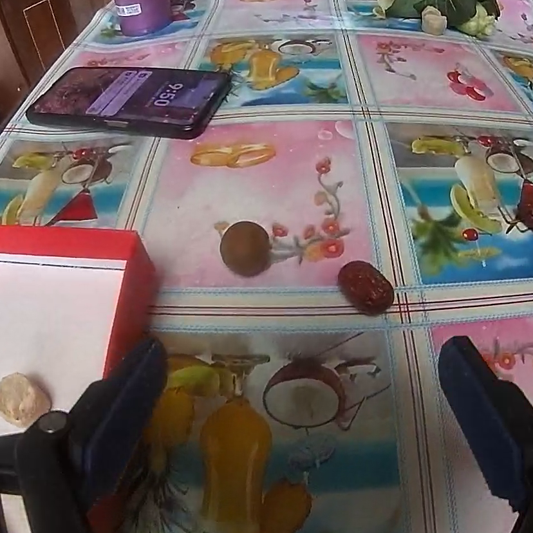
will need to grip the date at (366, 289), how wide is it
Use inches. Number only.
0.7
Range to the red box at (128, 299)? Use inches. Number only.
5.6
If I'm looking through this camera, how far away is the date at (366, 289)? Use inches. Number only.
6.7
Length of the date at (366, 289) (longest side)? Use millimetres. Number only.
28
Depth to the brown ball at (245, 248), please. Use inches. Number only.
7.1
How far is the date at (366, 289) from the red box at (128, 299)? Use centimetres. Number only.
9.9
